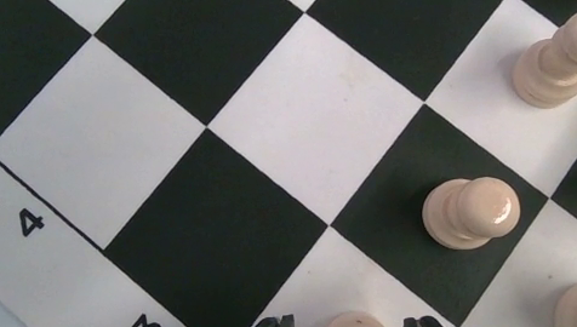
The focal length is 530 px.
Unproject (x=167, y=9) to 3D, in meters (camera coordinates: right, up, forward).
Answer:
(-0.030, 0.038, 0.133)

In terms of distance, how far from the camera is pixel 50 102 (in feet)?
0.429

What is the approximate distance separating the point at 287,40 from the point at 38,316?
0.279 ft

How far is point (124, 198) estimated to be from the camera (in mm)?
125

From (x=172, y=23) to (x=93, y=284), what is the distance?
64 mm

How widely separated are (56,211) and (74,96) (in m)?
0.028

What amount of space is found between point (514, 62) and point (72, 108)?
10.8 cm

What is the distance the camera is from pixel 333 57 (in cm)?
12.8

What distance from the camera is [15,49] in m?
0.134

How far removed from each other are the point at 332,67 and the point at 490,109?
0.040m

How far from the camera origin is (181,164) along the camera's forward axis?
0.412 feet

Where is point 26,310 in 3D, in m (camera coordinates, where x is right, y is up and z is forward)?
(-0.058, -0.033, 0.122)

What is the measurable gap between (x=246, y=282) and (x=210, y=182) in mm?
25

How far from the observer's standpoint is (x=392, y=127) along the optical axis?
124 mm

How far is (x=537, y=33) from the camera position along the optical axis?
4.92 inches

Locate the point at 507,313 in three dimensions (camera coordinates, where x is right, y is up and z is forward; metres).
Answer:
(0.049, -0.034, 0.114)

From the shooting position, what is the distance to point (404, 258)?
118 mm

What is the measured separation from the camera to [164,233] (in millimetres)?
123
